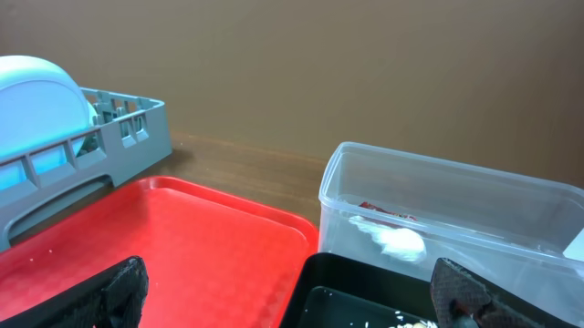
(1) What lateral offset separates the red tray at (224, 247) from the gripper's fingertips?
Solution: 8.2 centimetres to the left
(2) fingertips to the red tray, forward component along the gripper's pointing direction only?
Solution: Around 21.6 centimetres
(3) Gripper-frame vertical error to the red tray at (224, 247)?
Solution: 17.4 centimetres down
